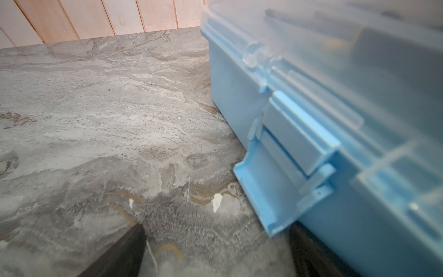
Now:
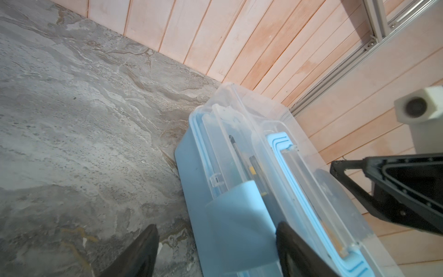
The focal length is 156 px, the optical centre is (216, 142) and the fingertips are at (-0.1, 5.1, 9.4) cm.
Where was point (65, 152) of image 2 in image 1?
[106, 130]
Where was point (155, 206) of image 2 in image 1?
[203, 155]
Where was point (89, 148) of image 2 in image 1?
[125, 121]
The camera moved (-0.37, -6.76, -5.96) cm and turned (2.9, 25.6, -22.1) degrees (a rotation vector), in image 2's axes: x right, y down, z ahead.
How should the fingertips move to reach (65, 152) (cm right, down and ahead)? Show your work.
Same point in image 1: (106, 130)
Lens distortion: small
With the camera's turn undone = (106, 130) rotated by (-2.9, -25.6, 22.1) degrees = (-32, 49)
Disparity in y = 49 - 152 = -103 px
Pixels from centre = 49 - 142 = -93 px
Depth = (focal length · move down - pixels from centre · move ahead) / disparity = (156 · (-6.76) - (-93) · (-5.96)) / (-103) = (-1054.56 - 554.28) / (-103) = -1608.84 / (-103) = 15.6 cm
Right of the camera = (x - centre x) · depth / focal length = (65 - 216) · 15.6 / 156 = -15.1 cm
Down from the camera = (y - centre y) · depth / focal length = (152 - 142) · 15.6 / 156 = 1.0 cm
From the fingertips = (right, down, depth) - fingertips = (-15.1, 1.0, 15.6) - (-0.1, 5.1, 9.4) = (-15.0, -4.1, 6.2) cm
If I closed now, would that point be between the fingertips? no
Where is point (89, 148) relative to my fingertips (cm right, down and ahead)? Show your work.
Same point in image 1: (125, 121)
Lens distortion: small
With the camera's turn undone = (125, 121) rotated by (-2.9, -25.6, 22.1) degrees = (17, 55)
Disparity in y = 55 - 148 = -93 px
Pixels from centre = 55 - 142 = -87 px
Depth = (focal length · move down - pixels from centre · move ahead) / disparity = (156 · (-6.76) - (-87) · (-5.96)) / (-93) = (-1054.56 - 518.52) / (-93) = -1573.08 / (-93) = 16.9 cm
Right of the camera ≈ -13.9 cm
Down from the camera ≈ 0.6 cm
From the fingertips = (right, down, depth) - fingertips = (-13.9, 0.6, 16.9) - (-0.1, 5.1, 9.4) = (-13.8, -4.5, 7.5) cm
If I closed now, would that point be between the fingertips? no
